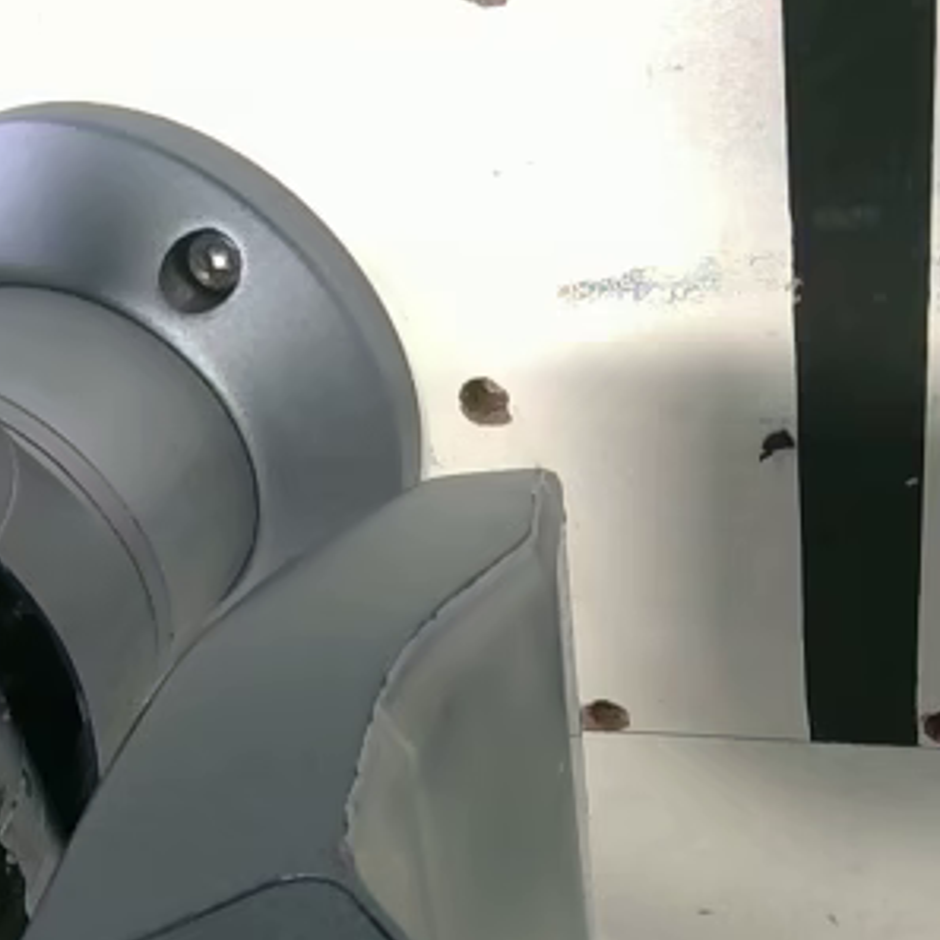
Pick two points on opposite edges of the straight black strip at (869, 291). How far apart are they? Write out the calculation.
Actual size ≈ 2.0 cm
Edges: (792, 291), (928, 291)
Size in the image = 928 - 792 = 136 px
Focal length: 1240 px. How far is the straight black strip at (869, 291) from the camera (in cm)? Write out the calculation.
Depth = focal length * actual size / size in the image = 1240 * 2.0 / 136 = 18.2 cm
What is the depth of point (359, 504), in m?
0.211
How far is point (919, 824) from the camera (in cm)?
24.5
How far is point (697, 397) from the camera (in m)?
0.202
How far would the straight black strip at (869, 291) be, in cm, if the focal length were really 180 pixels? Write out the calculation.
Depth = focal length * actual size / size in the image = 180 * 2.0 / 136 = 2.6 cm
